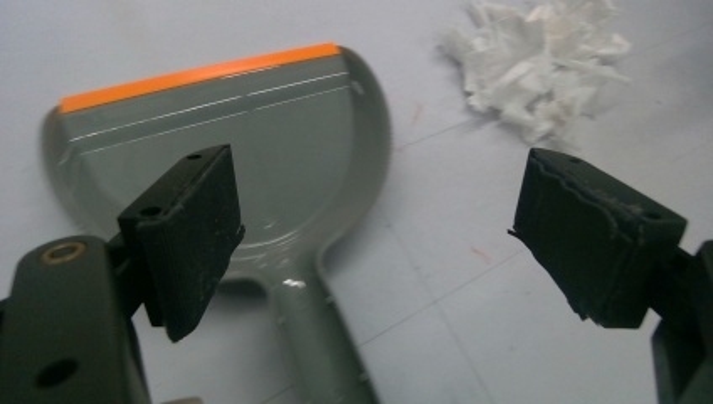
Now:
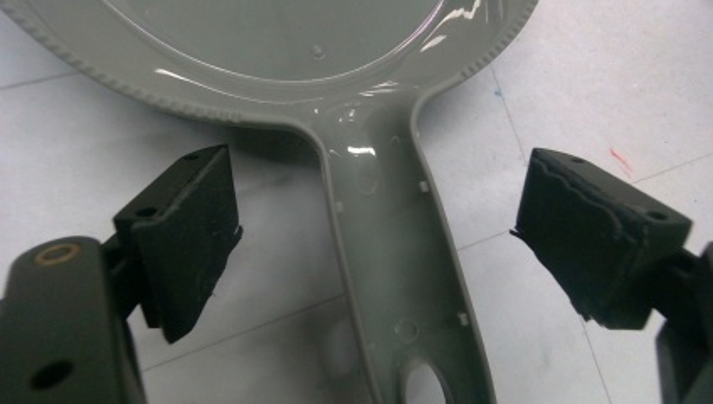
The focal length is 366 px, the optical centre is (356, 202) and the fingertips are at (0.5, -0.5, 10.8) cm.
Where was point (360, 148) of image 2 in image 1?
[293, 281]
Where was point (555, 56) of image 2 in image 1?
[422, 195]
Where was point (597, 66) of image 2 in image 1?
[452, 196]
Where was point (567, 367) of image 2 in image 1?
out of view
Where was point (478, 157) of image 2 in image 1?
[382, 270]
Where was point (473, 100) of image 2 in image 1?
[372, 233]
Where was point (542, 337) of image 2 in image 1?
[448, 391]
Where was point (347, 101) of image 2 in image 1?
[282, 254]
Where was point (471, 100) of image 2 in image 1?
[371, 233]
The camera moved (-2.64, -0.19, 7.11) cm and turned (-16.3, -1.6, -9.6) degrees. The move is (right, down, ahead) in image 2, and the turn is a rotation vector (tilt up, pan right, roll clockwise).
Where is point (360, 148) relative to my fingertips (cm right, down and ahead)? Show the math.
In image 1: (293, 281)
Lens distortion: small
With the camera's turn undone = (293, 281) rotated by (16.3, 1.6, 9.6) degrees = (301, 166)
Shift in x = 301 - 360 = -59 px
Pixels from centre = 301 - 356 = -55 px
Depth = (focal length * move right - pixels from centre * move ahead) / shift = (366 * (-2.64) - (-55) * 7.11) / (-59) = (-966.24 - (-391.05)) / (-59) = -575.19 / (-59) = 9.7 cm
Right of the camera = (x - centre x) * depth / focal length = (360 - 356) * 9.7 / 366 = 0.1 cm
Down from the camera = (y - centre y) * depth / focal length = (148 - 202) * 9.7 / 366 = -1.4 cm
Offset = (right, down, depth) - fingertips = (0.1, -1.4, 9.7) - (0.5, -0.5, 10.8) = (-0.4, -0.9, -1.1) cm
Between the fingers? maybe
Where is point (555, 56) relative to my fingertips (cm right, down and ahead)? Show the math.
In image 1: (422, 195)
Lens distortion: small
With the camera's turn undone = (422, 195) rotated by (16.3, 1.6, 9.6) degrees = (445, 100)
Shift in x = 445 - 555 = -110 px
Pixels from centre = 445 - 356 = 89 px
Depth = (focal length * move right - pixels from centre * move ahead) / shift = (366 * (-2.64) - 89 * 7.11) / (-110) = (-966.24 - 632.79) / (-110) = -1599.03 / (-110) = 14.5 cm
Right of the camera = (x - centre x) * depth / focal length = (555 - 356) * 14.5 / 366 = 7.9 cm
Down from the camera = (y - centre y) * depth / focal length = (56 - 202) * 14.5 / 366 = -5.8 cm
Offset = (right, down, depth) - fingertips = (7.9, -5.8, 14.5) - (0.5, -0.5, 10.8) = (7.4, -5.3, 3.7) cm
Between the fingers? no
